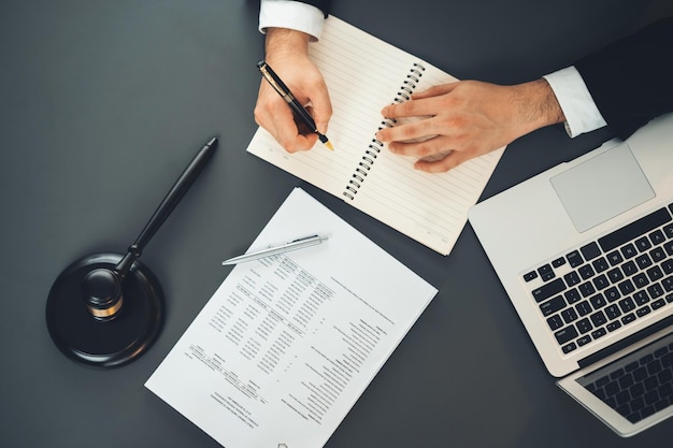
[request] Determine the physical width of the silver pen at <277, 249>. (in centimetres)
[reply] Roughly 0.8 cm
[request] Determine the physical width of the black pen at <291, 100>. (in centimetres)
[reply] Roughly 1.0 cm
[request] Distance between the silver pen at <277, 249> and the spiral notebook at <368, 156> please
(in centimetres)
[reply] Roughly 15.8 cm
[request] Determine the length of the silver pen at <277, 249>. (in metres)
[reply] Roughly 0.128 m
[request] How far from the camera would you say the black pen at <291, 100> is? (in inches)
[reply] Roughly 41.6 in
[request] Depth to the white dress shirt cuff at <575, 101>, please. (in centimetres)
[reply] Roughly 111.2 cm
